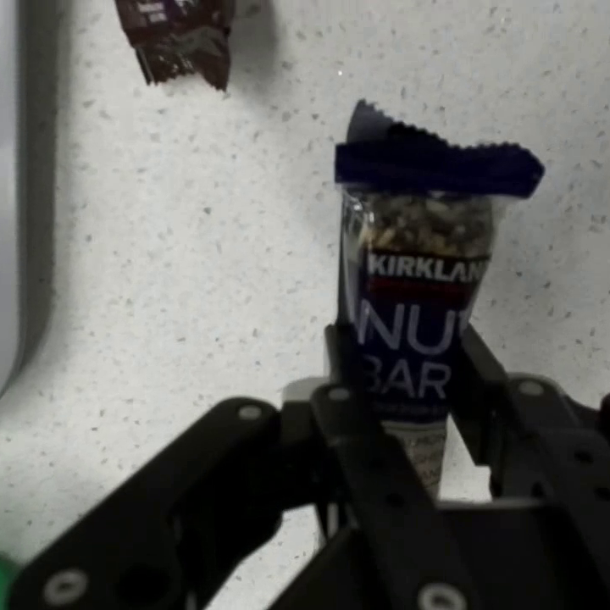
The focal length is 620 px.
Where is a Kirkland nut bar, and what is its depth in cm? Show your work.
Position in the image: (174, 28)
Edge pixels: (131, 45), (228, 45)
Span in the image = 228 - 131 = 97 px
Real span: about 2.6 cm
Distance = focal length * real span / span in the image = 620 * 2.6 / 97 = 16.6 cm
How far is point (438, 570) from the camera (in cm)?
7.3
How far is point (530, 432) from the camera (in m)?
0.106
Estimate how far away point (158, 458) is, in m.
0.105
